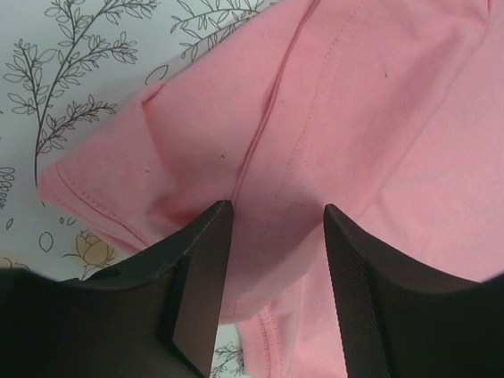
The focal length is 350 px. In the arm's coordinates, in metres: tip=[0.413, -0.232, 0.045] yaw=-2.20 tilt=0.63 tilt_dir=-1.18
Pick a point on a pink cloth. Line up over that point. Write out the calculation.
Pink cloth: pixel (397, 94)
Spot straight below the gripper: (271, 204)
Error right in the image ≈ 0.063 m
Error up in the image ≈ 0.044 m
Image right, in the arm's axes = (cos(yaw), sin(yaw)) = (cos(-2.20), sin(-2.20)) = (-0.589, -0.808)
Image up, in the arm's axes = (-sin(yaw), cos(yaw)) = (0.808, -0.589)
Move = error right × image right + error up × image up = 0.063 × (-0.589, -0.808) + 0.044 × (0.808, -0.589) = (-0.002, -0.077) m
Target = tip + move = (0.413, -0.232) + (-0.002, -0.077) = (0.411, -0.309) m
Length of the move = √((-0.002)² + (-0.077)²) = 0.077 m
Lined up already (within 0.02 m)? 0.077 ≥ 0.02, so no
